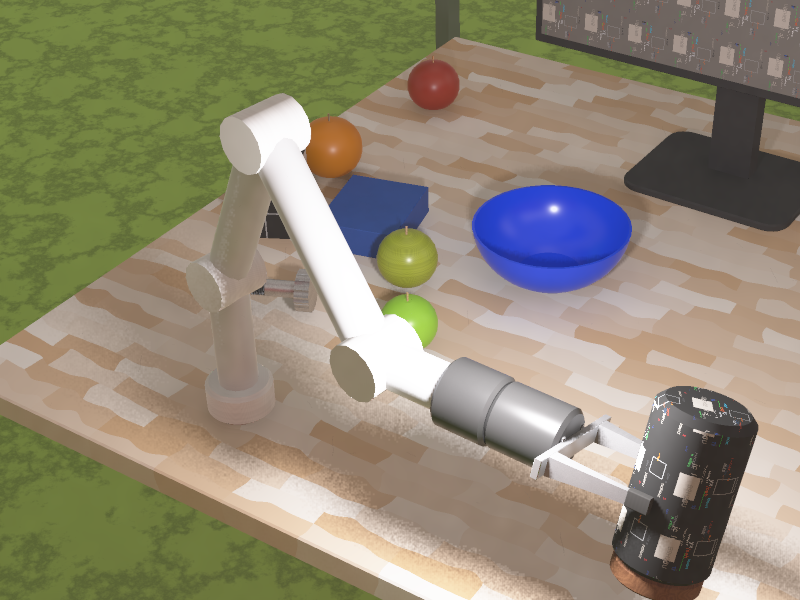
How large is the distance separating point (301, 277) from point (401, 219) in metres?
0.173

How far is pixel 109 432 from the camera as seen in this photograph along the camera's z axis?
139.2 cm

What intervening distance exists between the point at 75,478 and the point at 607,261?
1.232 metres

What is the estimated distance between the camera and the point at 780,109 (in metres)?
3.453

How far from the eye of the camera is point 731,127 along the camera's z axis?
1.729 m

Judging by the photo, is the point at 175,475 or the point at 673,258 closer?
the point at 175,475

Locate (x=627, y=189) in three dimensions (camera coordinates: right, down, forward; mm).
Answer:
(289, -140, 1759)

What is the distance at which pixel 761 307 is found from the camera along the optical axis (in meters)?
1.539

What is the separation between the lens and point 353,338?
3.681 feet

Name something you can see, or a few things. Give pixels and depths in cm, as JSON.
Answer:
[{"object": "jar", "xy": [684, 492], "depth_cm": 97.7}]

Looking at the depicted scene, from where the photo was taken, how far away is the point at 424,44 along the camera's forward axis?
3827mm

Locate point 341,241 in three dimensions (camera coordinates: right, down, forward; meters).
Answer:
(-0.048, -0.048, 1.150)

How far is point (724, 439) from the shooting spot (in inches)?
37.88

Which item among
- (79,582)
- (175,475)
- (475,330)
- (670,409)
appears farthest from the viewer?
(79,582)

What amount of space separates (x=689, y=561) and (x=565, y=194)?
0.719 metres

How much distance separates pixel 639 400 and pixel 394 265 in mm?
320

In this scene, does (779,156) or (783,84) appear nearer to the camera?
(783,84)

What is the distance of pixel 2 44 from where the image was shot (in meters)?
3.903
